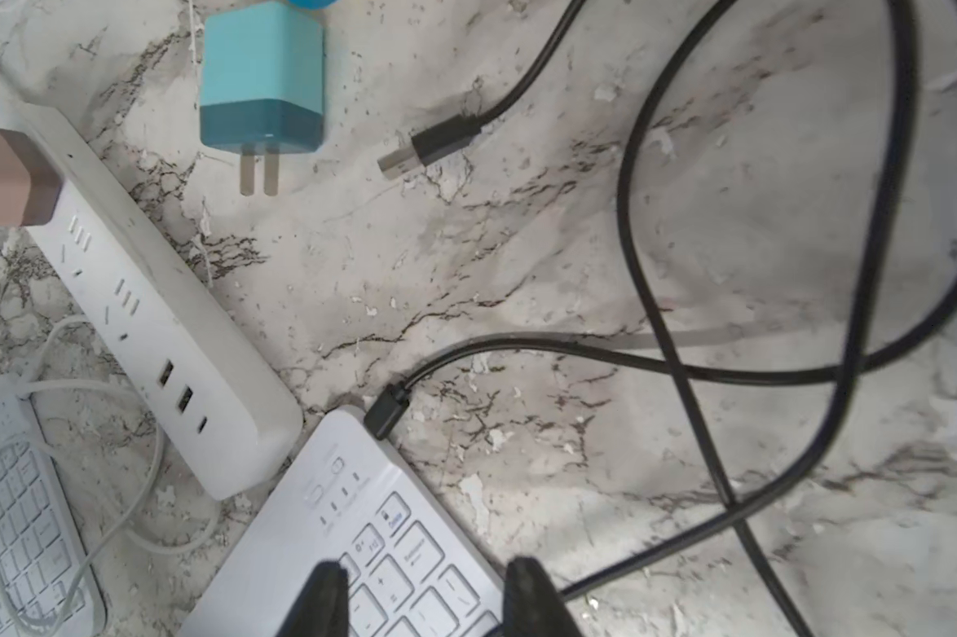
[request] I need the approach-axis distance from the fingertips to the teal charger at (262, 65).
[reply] Roughly 13.5 centimetres ahead of the tips.
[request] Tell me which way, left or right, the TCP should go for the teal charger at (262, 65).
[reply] Should be left.
